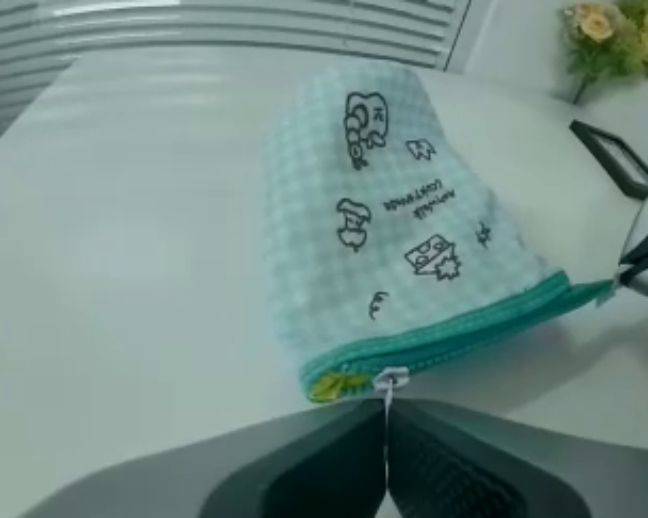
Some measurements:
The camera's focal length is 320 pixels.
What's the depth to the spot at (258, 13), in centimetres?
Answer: 36.4
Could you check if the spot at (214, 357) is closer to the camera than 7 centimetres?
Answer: nope
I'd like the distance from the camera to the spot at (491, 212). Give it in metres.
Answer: 0.163
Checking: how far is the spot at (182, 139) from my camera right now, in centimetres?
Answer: 24.5
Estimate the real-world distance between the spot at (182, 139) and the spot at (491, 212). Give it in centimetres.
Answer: 23.4
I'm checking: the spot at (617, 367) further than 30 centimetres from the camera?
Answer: nope
